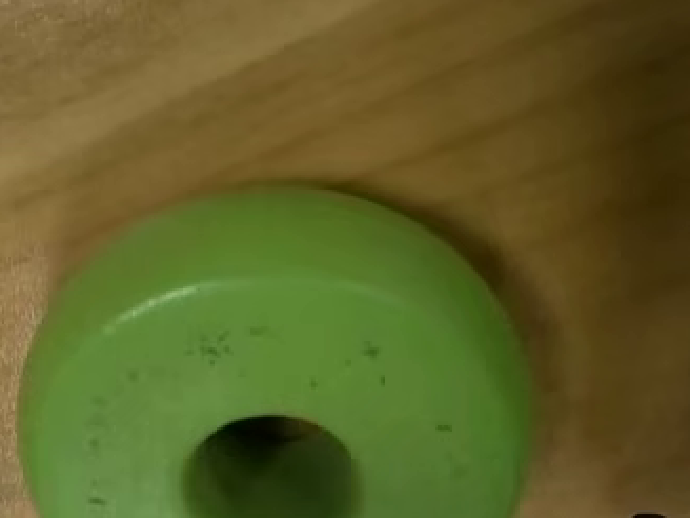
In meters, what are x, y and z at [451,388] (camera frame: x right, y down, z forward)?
(0.009, 0.012, 0.076)

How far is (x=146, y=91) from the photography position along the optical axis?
0.081m

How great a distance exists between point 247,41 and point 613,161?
39 mm

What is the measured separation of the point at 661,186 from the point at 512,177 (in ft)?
0.051

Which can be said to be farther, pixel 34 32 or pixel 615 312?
pixel 615 312

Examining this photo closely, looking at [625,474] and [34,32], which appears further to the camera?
[625,474]

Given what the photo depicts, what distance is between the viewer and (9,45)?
0.252 ft

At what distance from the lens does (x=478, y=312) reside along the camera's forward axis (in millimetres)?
78

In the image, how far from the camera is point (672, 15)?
82mm

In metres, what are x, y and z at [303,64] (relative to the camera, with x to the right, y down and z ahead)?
(-0.004, -0.019, 0.081)

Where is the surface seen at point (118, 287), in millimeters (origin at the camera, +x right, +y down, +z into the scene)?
(-21, 3, 73)

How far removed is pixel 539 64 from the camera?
8.3 centimetres

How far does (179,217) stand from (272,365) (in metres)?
0.017

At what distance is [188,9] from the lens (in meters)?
0.077

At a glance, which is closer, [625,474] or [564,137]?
[564,137]

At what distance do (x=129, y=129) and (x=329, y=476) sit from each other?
43mm

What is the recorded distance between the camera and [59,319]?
77 mm

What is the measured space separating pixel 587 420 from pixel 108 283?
2.40 inches

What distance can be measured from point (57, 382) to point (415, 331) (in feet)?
0.109

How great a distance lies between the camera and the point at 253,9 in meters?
0.078

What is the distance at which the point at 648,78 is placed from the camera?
8.5cm
